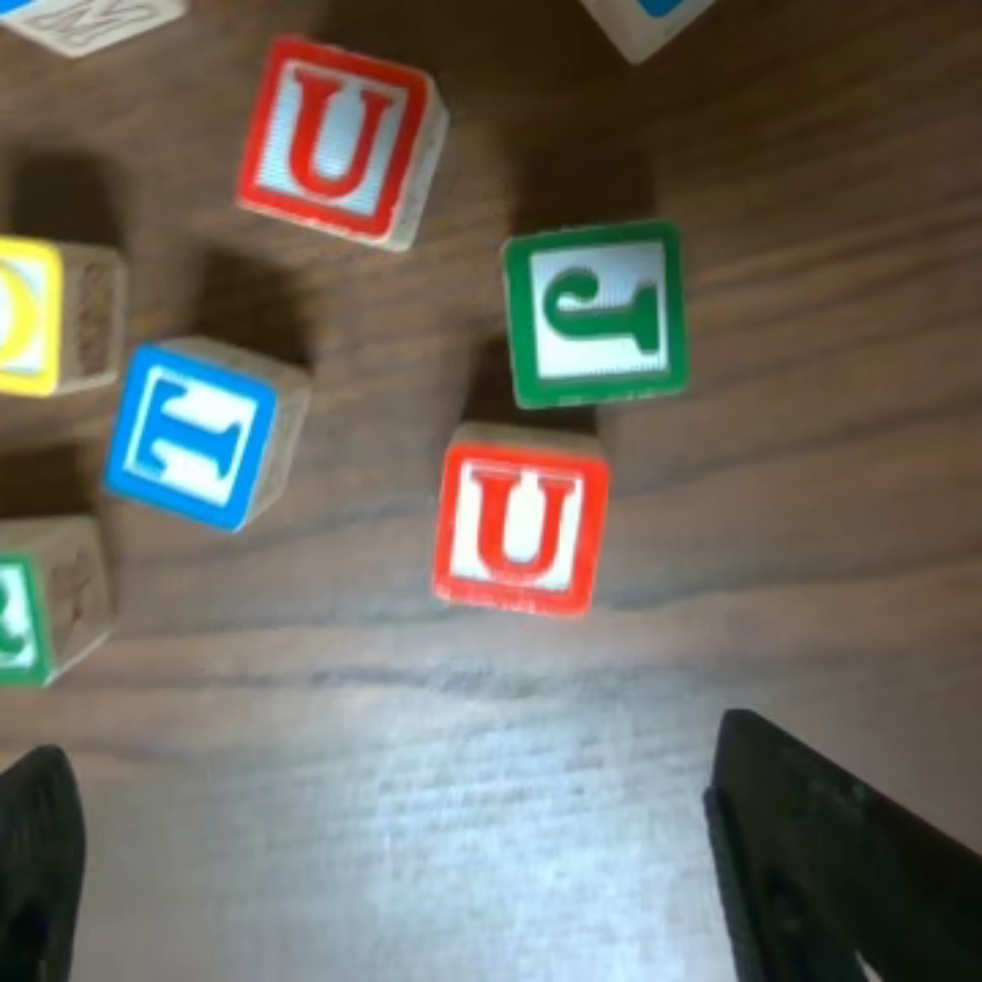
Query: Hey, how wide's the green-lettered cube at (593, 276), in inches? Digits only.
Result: 1.2
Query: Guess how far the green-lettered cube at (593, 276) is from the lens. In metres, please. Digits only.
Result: 0.153
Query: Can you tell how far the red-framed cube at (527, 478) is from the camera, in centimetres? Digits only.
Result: 16.2
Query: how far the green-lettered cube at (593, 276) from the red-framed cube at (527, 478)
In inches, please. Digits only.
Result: 1.5
